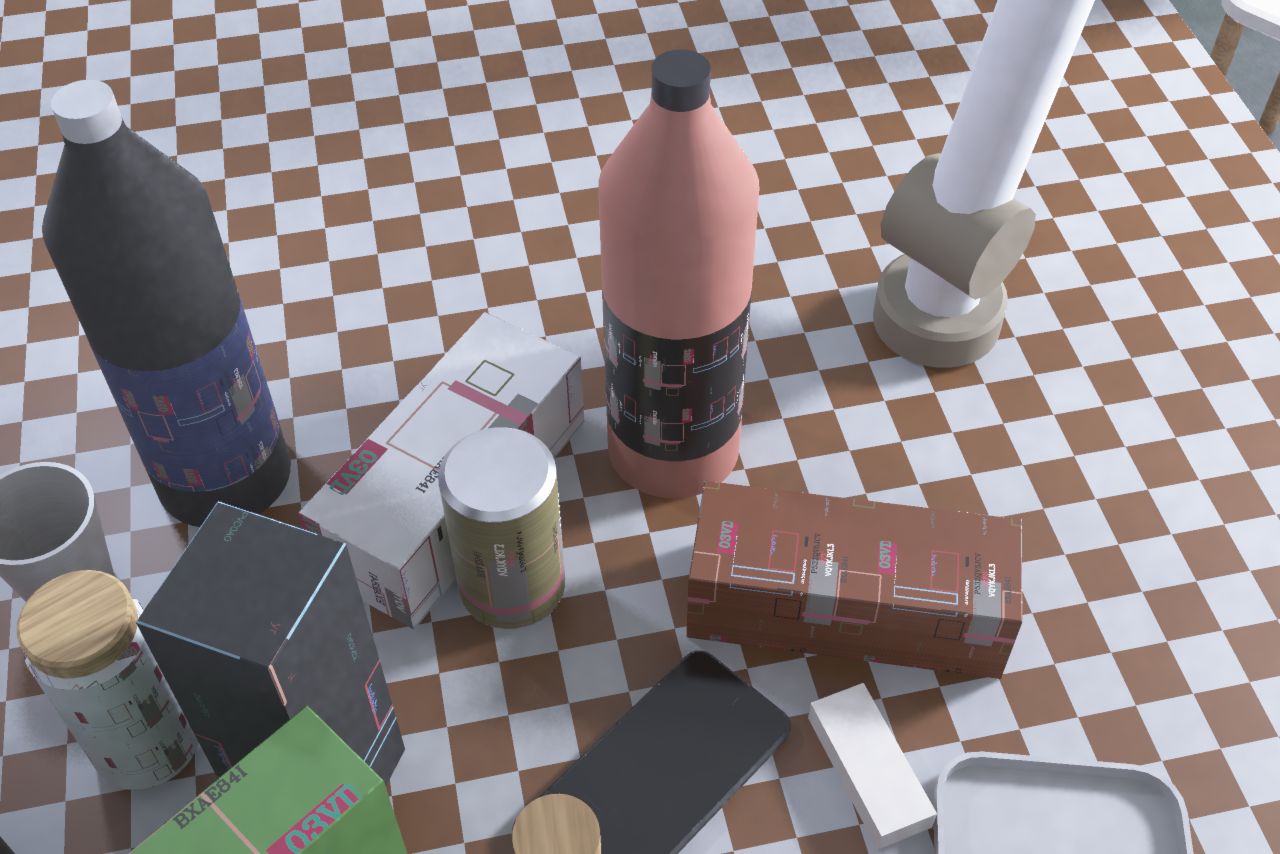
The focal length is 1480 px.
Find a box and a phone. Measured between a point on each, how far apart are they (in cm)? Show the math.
Box: pixel (269, 640), depth ≈ 65.4 cm
Phone: pixel (675, 757), depth ≈ 84.1 cm
Difference across the image ≈ 20.6 cm
Depth difference = 84.1 - 65.4 = 18.7 cm
Straight-line distance = √(difference across the image² + depth difference²) = √(20.6² + 18.7²) = 27.8 cm
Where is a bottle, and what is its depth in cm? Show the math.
Position in the image: (161, 312)
Opposite edges: (85, 334), (230, 269)
Size in the image = √((230 - 85)² + (334 - 269)²) = 159 px
True size ≈ 8.6 cm
Depth = focal length · true size / size in the image = 1480 · 8.6 / 159 = 80.1 cm
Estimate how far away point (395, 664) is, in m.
0.888
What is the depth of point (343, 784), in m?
0.633
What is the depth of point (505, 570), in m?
0.847
